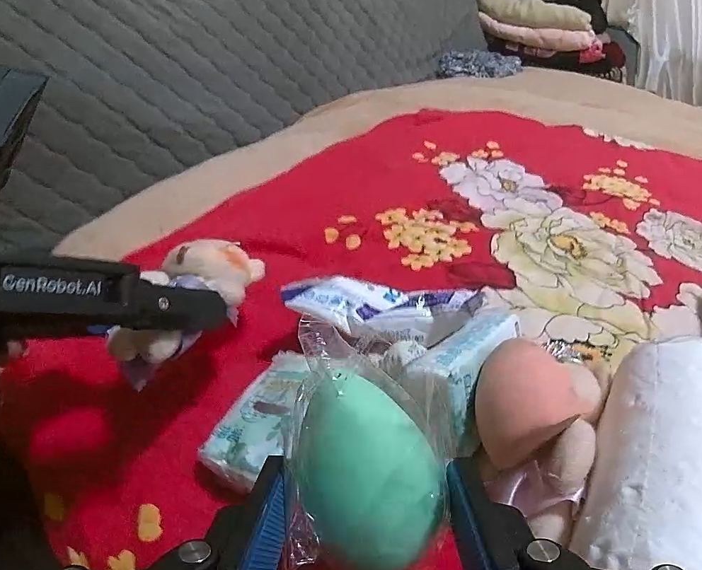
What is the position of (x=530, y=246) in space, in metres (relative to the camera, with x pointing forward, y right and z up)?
(0.342, 0.148, 0.036)

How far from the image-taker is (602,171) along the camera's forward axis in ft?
1.59

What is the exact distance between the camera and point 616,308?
261 mm

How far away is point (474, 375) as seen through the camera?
6.18 inches

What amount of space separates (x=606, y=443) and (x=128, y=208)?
0.58m

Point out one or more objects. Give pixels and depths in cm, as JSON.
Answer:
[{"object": "bagged green sponge egg", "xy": [367, 479], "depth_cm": 9.3}]

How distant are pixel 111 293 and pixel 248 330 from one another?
0.481 feet

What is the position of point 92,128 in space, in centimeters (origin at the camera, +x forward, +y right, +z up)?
(50.9, -36.0, 23.3)

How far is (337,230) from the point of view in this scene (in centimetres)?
37.4

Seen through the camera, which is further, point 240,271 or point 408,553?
point 240,271

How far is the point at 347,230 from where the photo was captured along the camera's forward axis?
1.215ft

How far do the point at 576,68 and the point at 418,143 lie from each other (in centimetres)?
148.4

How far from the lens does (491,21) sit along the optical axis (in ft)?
5.19

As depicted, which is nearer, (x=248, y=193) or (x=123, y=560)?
(x=123, y=560)

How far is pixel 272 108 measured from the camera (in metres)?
0.79

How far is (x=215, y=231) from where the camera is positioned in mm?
396

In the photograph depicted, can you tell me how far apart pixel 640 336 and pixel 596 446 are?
139 mm

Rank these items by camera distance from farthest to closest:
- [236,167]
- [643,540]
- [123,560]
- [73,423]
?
[236,167], [73,423], [123,560], [643,540]
